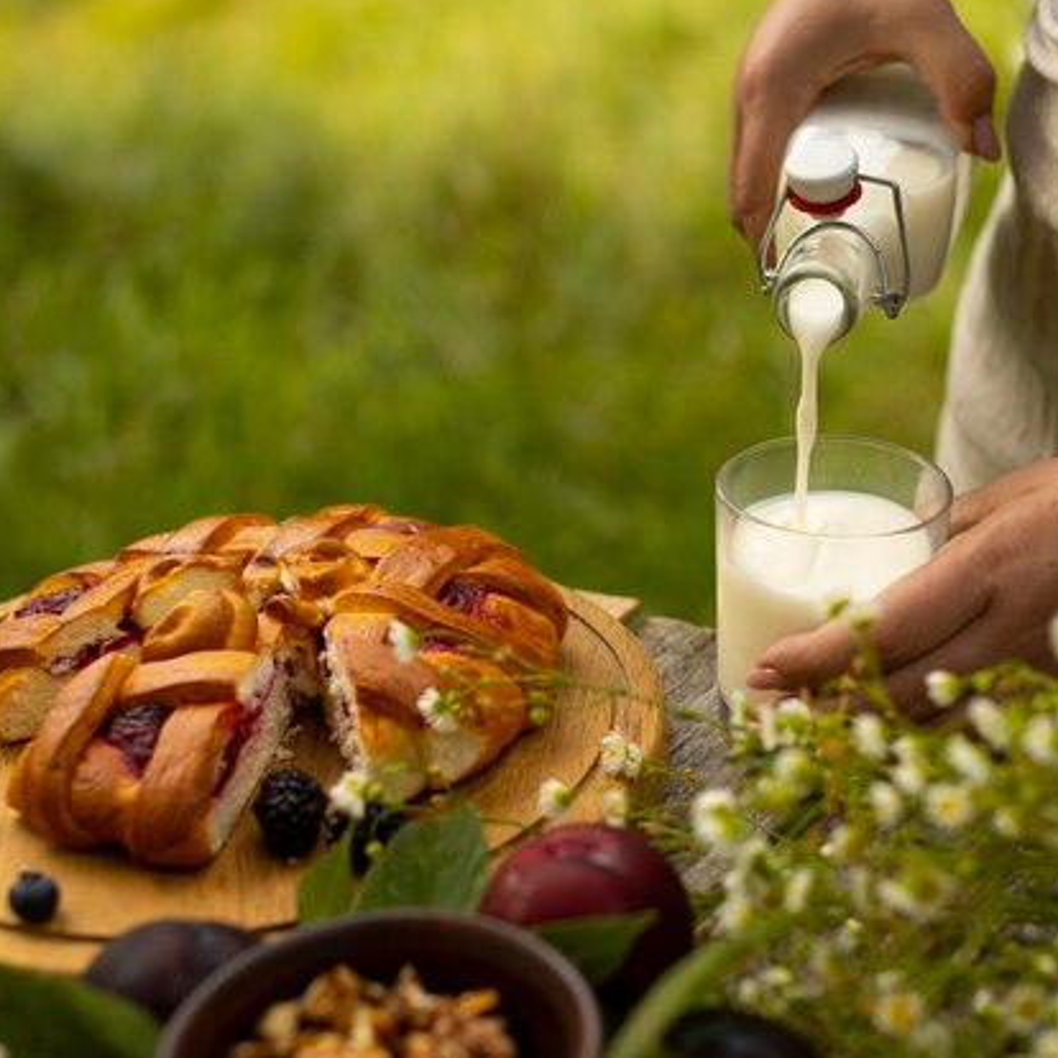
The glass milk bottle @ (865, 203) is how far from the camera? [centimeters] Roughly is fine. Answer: 120 cm
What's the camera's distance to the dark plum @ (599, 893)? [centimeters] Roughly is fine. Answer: 92 cm
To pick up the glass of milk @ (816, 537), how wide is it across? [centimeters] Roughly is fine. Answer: 9 cm
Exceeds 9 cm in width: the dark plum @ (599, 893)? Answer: no
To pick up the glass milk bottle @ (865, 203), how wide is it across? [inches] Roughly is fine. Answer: 3 in
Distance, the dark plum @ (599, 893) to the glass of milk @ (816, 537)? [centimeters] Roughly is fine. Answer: 22 cm
